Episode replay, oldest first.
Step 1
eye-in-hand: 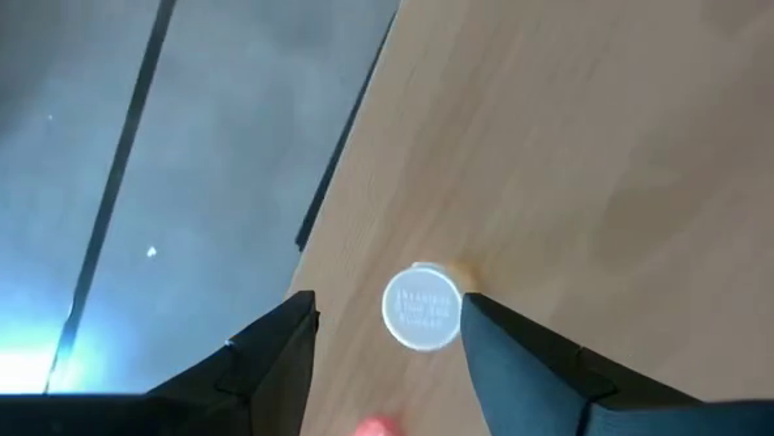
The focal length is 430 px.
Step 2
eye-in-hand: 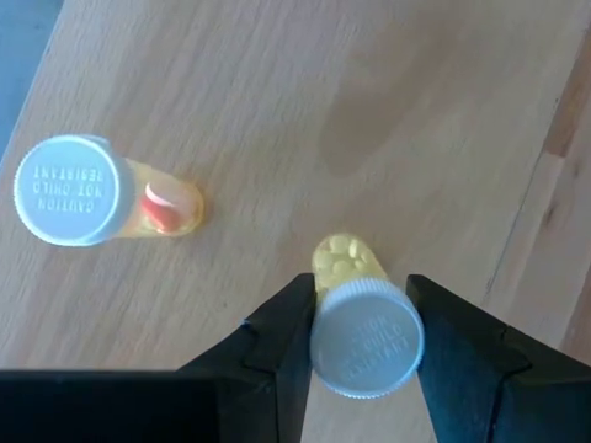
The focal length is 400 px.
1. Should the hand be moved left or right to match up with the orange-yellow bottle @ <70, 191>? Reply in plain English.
The orange-yellow bottle @ <70, 191> lies to the gripper's left.
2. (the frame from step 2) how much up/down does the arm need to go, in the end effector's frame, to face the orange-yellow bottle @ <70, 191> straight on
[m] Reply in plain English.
Looking through the wrist camera, the vertical separation between the gripper's forward line and the orange-yellow bottle @ <70, 191> is 0.031 m up.
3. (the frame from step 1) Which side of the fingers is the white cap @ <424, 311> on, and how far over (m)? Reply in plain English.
Lining my fingers up with the white cap @ <424, 311> takes a sideways move of 0.010 m right.
